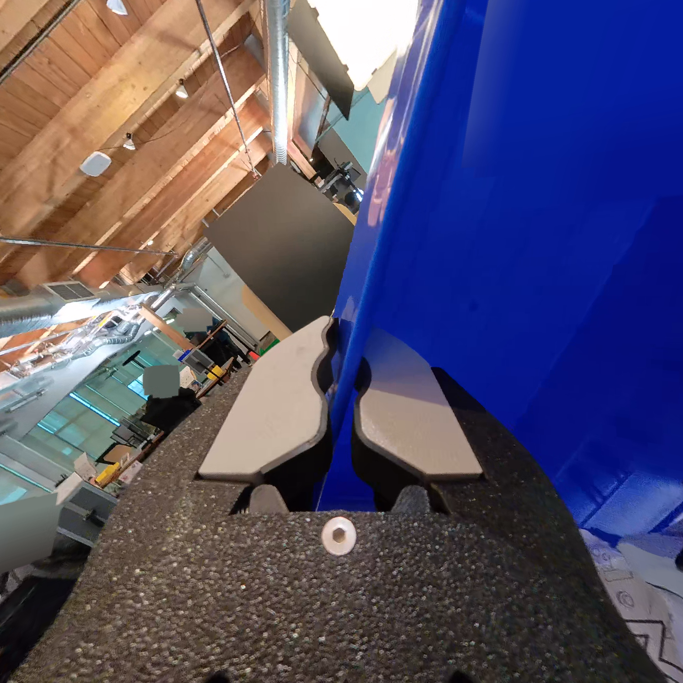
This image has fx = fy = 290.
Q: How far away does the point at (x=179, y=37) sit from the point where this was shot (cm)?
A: roughly 257.9 cm
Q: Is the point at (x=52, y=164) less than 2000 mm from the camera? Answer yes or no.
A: no
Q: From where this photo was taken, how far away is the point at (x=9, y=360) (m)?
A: roughly 4.604 m
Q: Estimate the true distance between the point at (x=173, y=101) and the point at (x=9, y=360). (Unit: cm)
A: roughly 473.8 cm
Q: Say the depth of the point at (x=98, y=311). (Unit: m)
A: roughly 4.357 m
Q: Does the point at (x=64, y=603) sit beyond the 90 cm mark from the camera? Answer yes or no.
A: yes
